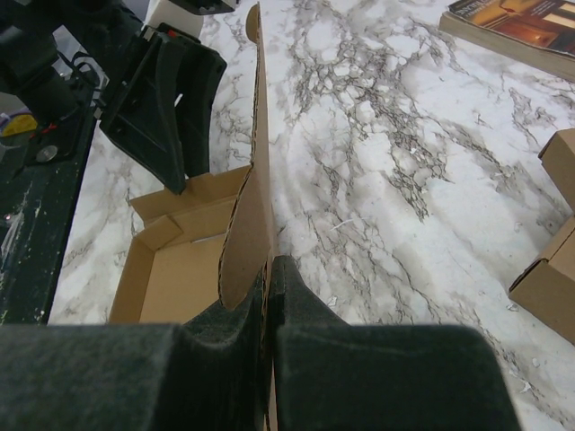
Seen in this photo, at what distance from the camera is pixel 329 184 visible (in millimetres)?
378

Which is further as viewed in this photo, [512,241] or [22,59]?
[22,59]

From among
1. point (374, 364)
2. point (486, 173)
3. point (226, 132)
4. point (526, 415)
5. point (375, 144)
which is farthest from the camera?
point (226, 132)

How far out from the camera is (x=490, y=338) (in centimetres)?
27.1

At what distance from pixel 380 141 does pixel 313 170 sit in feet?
0.276

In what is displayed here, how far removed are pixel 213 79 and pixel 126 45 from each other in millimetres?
75

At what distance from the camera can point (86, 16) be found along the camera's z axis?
0.298 meters

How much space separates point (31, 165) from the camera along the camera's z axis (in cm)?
47.5

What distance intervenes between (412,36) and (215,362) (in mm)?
563

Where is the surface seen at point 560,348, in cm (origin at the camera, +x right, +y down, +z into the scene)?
(20.1, 9.8, 26.0)

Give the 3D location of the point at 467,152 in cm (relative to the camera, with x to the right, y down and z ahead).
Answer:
(18.9, -6.9, 37.2)

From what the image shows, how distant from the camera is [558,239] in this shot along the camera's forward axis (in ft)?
0.800

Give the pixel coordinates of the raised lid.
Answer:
[252,197]

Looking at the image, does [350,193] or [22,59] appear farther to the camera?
[22,59]

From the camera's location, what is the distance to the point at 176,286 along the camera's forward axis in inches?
12.61

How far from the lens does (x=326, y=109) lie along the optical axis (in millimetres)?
444

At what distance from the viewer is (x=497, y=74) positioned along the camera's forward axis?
0.429 meters

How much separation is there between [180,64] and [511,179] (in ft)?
1.063
